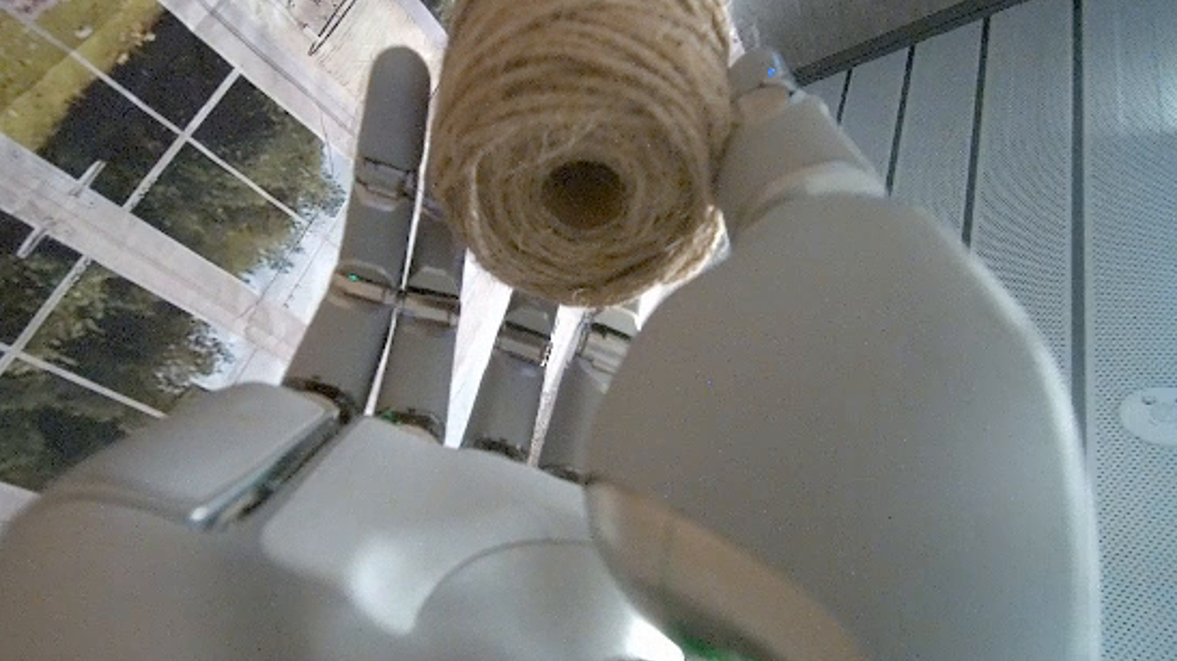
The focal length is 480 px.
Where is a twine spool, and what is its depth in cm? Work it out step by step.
Position in the image: (582, 104)
Opposite edges: (433, 119), (730, 119)
Size in the image = 730 - 433 = 297 px
Real size ≈ 5.5 cm
Depth = focal length · real size / size in the image = 480 · 5.5 / 297 = 8.9 cm
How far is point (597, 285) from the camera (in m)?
0.110
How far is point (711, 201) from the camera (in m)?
0.093
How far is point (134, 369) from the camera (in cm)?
38.1
